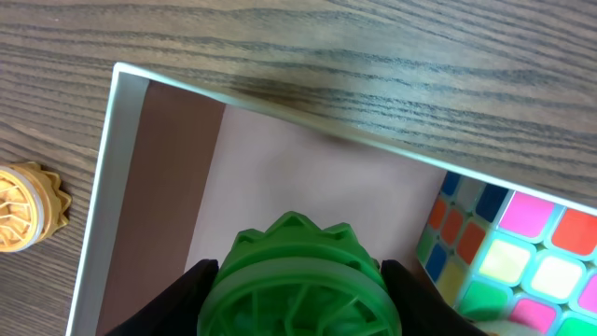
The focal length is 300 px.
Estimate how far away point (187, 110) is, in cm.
12.7
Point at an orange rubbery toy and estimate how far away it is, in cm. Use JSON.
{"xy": [34, 202], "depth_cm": 17.1}
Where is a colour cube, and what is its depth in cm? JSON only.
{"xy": [506, 251], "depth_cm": 11.2}
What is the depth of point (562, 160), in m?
0.16
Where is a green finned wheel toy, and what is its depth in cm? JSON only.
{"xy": [299, 287], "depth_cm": 7.1}
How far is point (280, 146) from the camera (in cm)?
17.2
